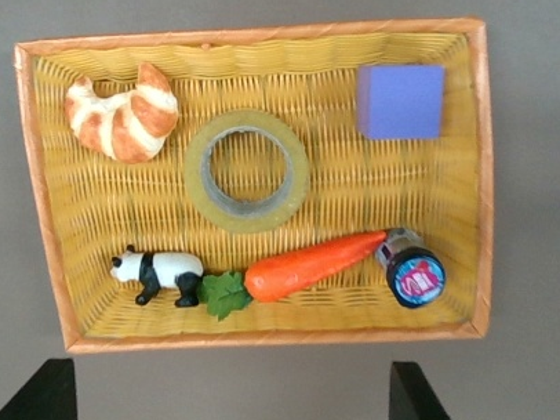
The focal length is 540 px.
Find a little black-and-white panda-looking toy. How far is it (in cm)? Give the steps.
Pixel: (159, 271)
Edges: (110, 271), (199, 284)
Apparent size = sqrt((199 - 110)^2 + (284 - 271)^2) = 90 px
True size ≈ 8.7 cm
Depth = focal length * true size / apparent size = 540 * 8.7 / 90 = 52.2 cm
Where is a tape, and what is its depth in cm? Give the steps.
Pixel: (229, 213)
Edges: (187, 183), (306, 159)
Apparent size = sqrt((306 - 187)^2 + (183 - 159)^2) = 121 px
True size ≈ 10.8 cm
Depth = focal length * true size / apparent size = 540 * 10.8 / 121 = 48.2 cm
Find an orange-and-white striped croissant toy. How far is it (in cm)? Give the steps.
Pixel: (126, 126)
Edges: (72, 130), (177, 103)
Apparent size = sqrt((177 - 72)^2 + (130 - 103)^2) = 108 px
True size ≈ 9.8 cm
Depth = focal length * true size / apparent size = 540 * 9.8 / 108 = 49.0 cm
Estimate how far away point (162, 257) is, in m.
0.517
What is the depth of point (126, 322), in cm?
51.3
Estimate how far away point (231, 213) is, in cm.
48.5
